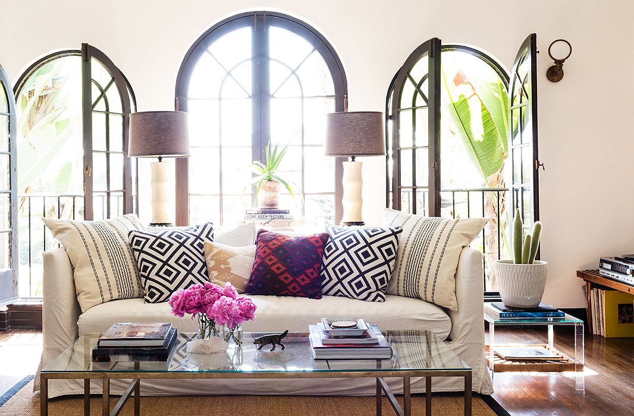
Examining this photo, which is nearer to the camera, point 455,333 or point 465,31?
point 455,333

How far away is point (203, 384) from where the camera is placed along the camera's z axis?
105 inches

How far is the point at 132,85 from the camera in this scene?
443 centimetres

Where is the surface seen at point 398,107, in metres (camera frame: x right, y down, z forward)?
(0.63, -0.78, 4.27)

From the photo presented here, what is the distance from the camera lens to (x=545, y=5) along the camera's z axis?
13.9ft

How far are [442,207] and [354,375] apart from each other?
18.0 feet

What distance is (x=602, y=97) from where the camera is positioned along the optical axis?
4191 mm

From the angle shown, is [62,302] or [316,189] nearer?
[62,302]

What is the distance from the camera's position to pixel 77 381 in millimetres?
2672

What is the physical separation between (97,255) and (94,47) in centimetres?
215

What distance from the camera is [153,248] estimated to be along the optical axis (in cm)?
298

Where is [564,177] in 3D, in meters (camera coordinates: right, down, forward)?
(1.89, -0.23, 4.20)

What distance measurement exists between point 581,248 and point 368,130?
2.00m

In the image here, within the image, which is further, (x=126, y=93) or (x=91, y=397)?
(x=126, y=93)

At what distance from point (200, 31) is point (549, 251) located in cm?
327

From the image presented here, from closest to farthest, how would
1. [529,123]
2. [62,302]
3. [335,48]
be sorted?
[62,302]
[529,123]
[335,48]

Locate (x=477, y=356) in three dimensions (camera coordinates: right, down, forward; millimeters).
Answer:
(790, 732, 2707)

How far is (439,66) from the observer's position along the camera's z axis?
3.74 metres

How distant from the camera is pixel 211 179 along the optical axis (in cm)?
524

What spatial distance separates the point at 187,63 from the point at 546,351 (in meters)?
3.43

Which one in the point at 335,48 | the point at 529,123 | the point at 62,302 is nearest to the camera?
the point at 62,302

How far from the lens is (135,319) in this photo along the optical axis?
2711 mm

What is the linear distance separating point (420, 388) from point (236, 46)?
3.29 meters
